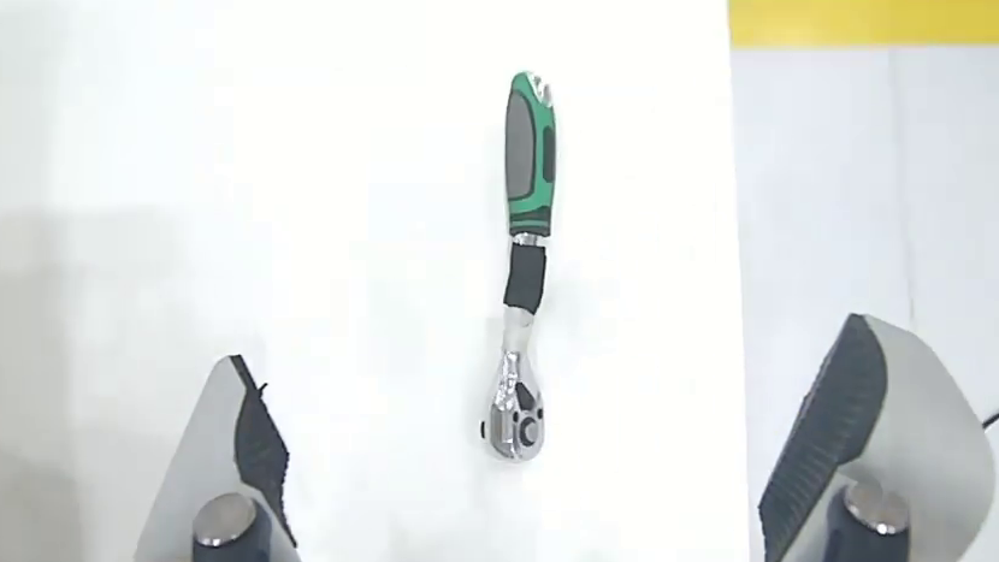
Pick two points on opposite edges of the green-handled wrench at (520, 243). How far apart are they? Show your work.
Real size ≈ 19.4 cm
Edge pixels: (511, 460), (528, 73)
Size in pixels = √((528 - 511)² + (460 - 73)²) = 387 px
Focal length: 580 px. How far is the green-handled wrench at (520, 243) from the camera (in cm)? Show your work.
Distance = focal length · real size / size in pixels = 580 · 19.4 / 387 = 29.1 cm
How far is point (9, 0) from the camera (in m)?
0.300
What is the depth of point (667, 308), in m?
0.323
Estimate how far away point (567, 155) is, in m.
0.318
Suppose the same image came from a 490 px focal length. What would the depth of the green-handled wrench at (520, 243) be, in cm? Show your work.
Distance = focal length · real size / size in pixels = 490 · 19.4 / 387 = 24.6 cm
